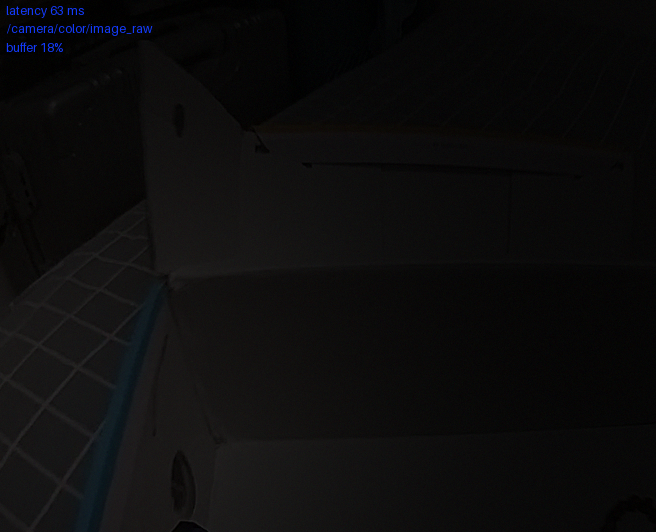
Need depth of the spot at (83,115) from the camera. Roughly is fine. 604mm.
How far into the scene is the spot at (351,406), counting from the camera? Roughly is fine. About 314mm.
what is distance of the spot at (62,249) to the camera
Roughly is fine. Around 681mm.
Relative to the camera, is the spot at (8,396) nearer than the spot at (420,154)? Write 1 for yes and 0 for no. 1
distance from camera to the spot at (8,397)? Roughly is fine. About 363mm from the camera.
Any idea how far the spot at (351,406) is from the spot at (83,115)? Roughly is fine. Roughly 474mm.
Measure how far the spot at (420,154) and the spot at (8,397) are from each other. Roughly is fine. The distance is about 365mm.
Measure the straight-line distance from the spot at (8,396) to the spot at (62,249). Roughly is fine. That's roughly 351mm.
